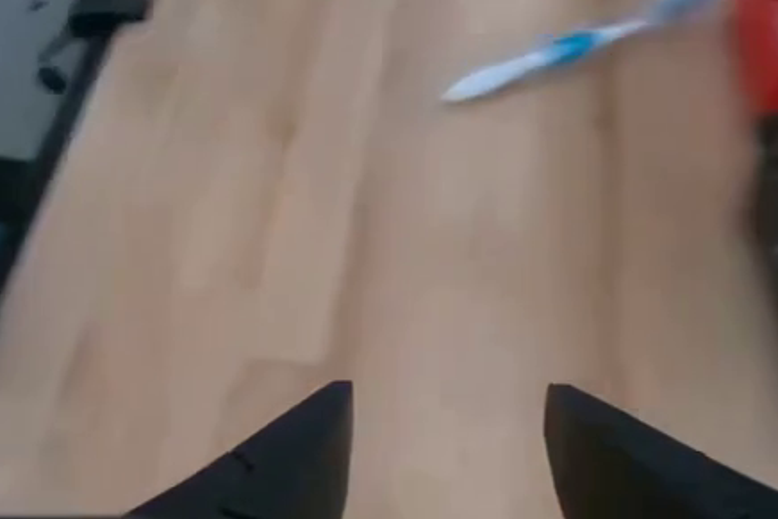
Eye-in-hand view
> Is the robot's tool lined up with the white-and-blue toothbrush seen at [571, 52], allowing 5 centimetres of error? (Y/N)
N
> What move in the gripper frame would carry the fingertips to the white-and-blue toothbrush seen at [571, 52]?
right: 8.2 centimetres; up: 7.5 centimetres; forward: 26.0 centimetres
